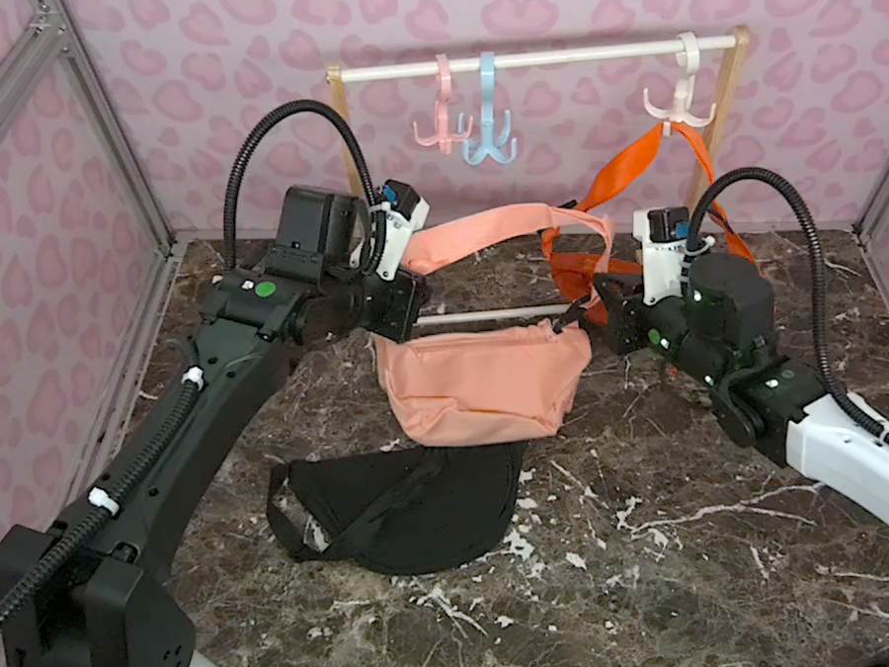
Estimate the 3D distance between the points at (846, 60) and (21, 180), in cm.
110.8
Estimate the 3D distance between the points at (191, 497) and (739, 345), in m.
0.435
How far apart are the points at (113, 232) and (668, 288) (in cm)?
85.4
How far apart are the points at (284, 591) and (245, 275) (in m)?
0.463
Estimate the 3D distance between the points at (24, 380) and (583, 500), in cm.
71.7
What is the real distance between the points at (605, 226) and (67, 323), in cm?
74.7
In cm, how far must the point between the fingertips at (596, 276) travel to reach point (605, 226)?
6.6
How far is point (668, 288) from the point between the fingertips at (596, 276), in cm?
10.0
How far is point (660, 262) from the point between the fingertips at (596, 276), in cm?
11.3
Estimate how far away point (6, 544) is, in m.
0.428
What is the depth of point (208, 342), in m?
0.533
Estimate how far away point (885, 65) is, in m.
1.039
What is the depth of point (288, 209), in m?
0.609
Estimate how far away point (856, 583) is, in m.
0.862
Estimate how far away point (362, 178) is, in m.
0.685
